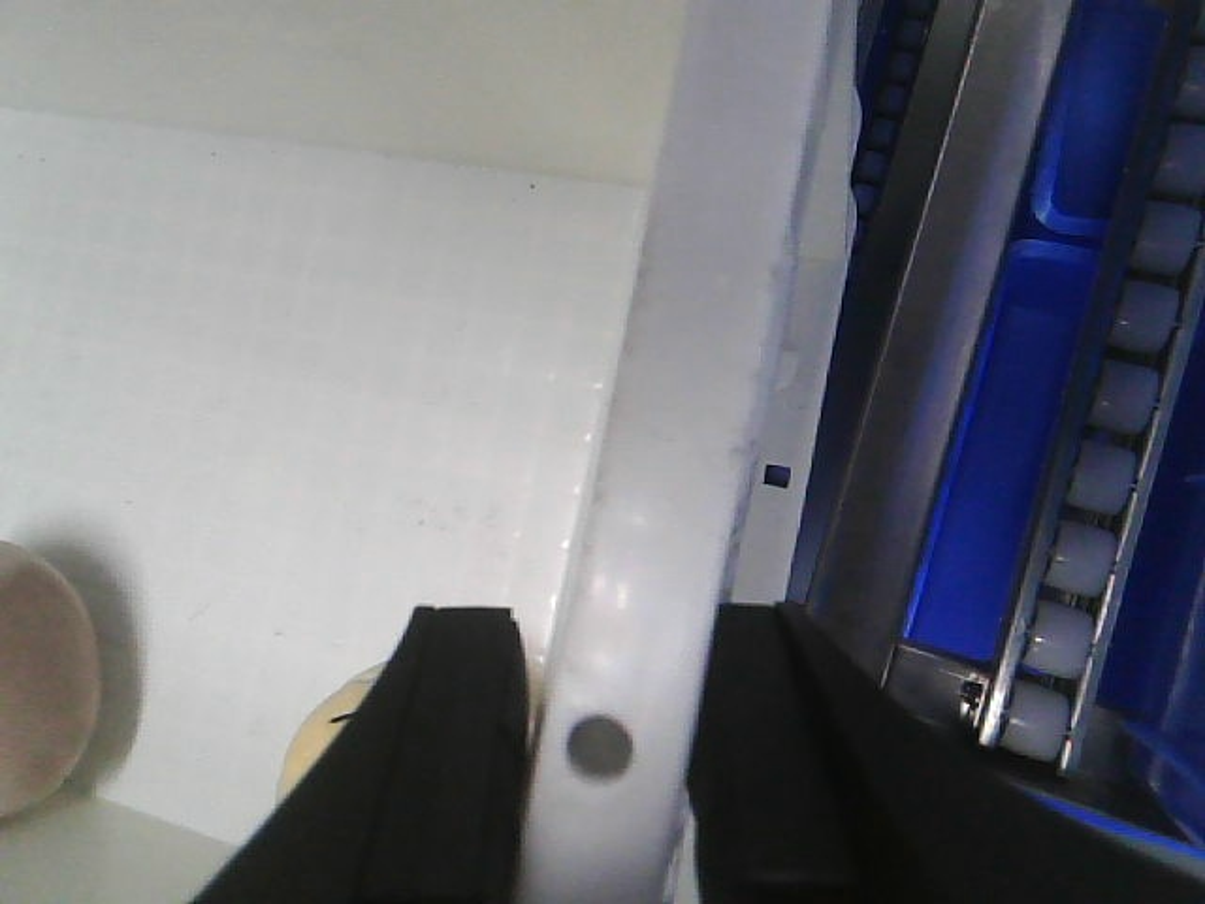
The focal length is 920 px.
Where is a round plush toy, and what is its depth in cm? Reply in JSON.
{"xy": [48, 639], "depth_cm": 32.4}
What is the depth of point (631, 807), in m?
0.08
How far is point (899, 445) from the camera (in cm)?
39.1
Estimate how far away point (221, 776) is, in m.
0.34
